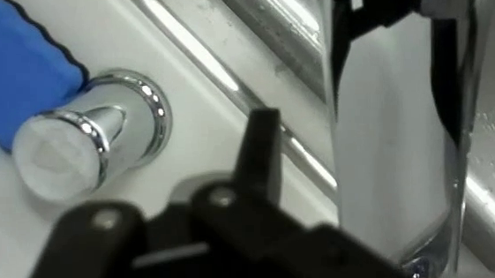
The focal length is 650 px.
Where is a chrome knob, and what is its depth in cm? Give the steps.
Pixel: (89, 139)
Opposite edges: (20, 174), (164, 96)
Size in the image = √((164 − 20)² + (174 − 96)²) = 164 px
True size ≈ 7.8 cm
Distance = focal length × true size / size in the image = 650 × 7.8 / 164 = 30.9 cm
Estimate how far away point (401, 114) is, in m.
0.161
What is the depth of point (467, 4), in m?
0.146
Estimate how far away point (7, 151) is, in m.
0.334
